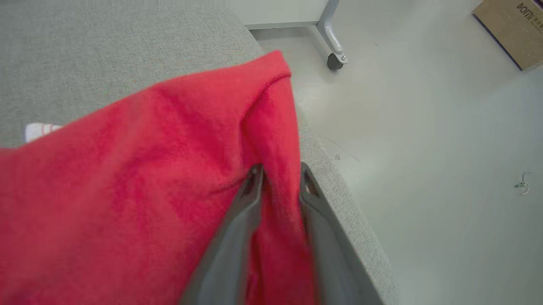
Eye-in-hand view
Query: If I'm looking through this camera, how far away is the point at (x=167, y=75), in cm? Return JSON.
Result: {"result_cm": 20.3}
Query: Is the point at (x=499, y=21) at a shallower depth than the point at (x=77, y=42)? Return JSON.
Result: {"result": false}
Query: From where this photo was taken, how far away is the point at (x=359, y=245), in cm? Return JSON.
Result: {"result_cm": 18.0}
Query: Is the point at (x=377, y=76) more remote from the camera than the point at (x=153, y=19)? Return JSON.
Result: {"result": true}
Query: Could you work out the distance between the point at (x=167, y=75) and the point at (x=359, y=245), in cm? Return JSON.
Result: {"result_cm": 23.8}
Query: Find the distance between the point at (x=367, y=64) and the camera. [cm] Return JSON.
Result: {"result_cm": 71.3}
Query: How much distance lies between the point at (x=367, y=64) and the point at (x=499, y=21), point to point, in cm? Return JSON.
Result: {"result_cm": 108.0}
